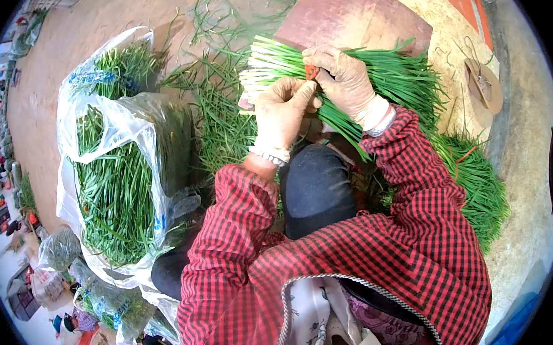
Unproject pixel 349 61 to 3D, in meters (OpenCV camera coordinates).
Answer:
(0.099, -0.149, 0.216)

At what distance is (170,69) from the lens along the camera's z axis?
0.649 metres

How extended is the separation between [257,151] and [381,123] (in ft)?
0.609

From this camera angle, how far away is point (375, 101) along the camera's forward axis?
0.243m

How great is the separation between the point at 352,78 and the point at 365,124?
2.83 inches

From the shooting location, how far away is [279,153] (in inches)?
10.34

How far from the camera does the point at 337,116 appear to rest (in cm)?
31.3

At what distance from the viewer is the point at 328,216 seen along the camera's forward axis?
0.294m

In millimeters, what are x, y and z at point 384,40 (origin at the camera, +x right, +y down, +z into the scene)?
(236, -284, 296)

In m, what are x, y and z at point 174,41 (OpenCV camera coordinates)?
(-0.434, -0.568, 0.608)

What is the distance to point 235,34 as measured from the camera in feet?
1.939

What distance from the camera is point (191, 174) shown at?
2.451ft

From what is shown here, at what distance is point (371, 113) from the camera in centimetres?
24.6

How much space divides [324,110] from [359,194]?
1.680ft

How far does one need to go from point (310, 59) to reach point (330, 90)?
0.056 metres

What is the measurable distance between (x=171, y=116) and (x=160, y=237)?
1.265ft

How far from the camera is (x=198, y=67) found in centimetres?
64.1

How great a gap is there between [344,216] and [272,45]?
31.3 centimetres
